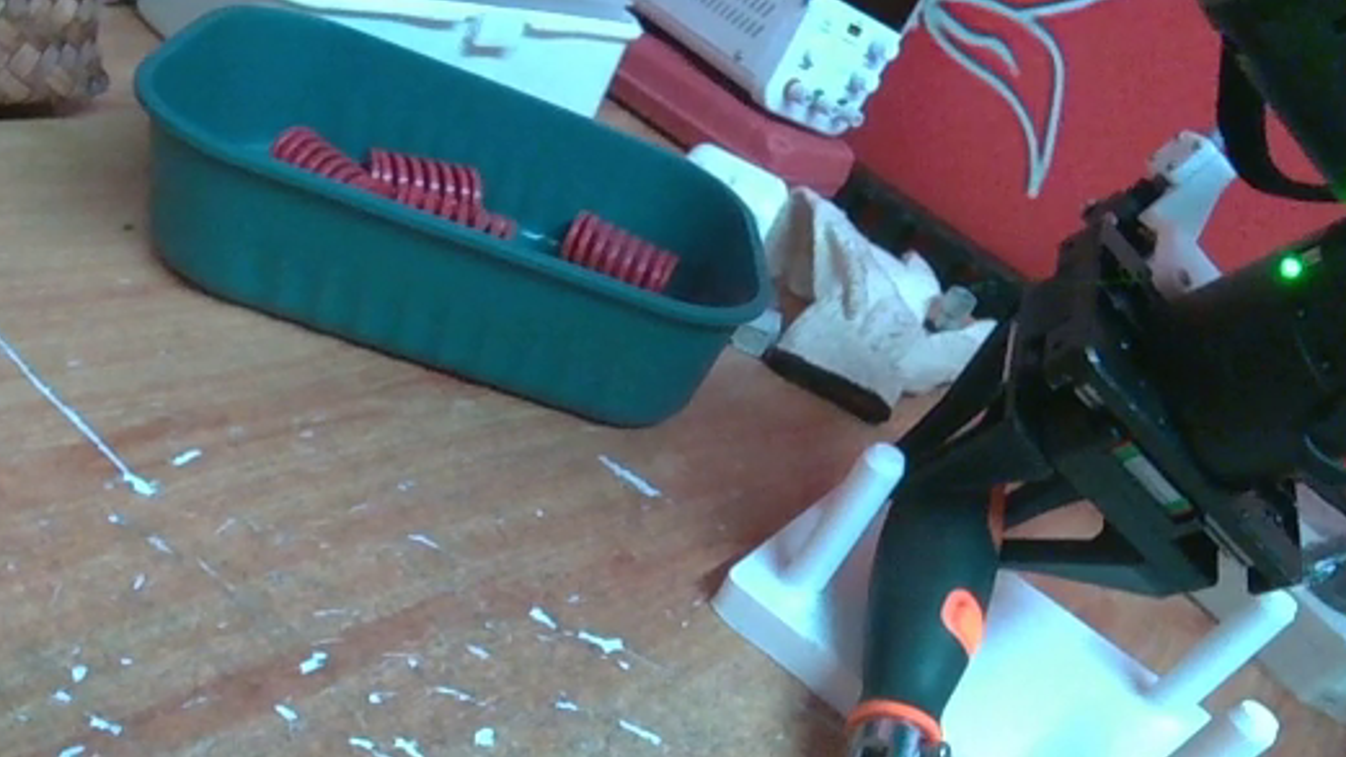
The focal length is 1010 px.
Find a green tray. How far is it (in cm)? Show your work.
Pixel: (430, 282)
Edge pixels: (148, 117), (750, 318)
Span in pixels = sqrt((750 - 148)**2 + (318 - 117)**2) = 635 px
Real span ~ 21.6 cm
Depth = focal length * real span / span in pixels = 1010 * 21.6 / 635 = 34.4 cm
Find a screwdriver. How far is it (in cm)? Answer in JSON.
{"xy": [921, 618], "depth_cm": 29.4}
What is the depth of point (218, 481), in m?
0.30
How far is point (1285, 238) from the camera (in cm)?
60.4
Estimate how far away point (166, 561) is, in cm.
27.4
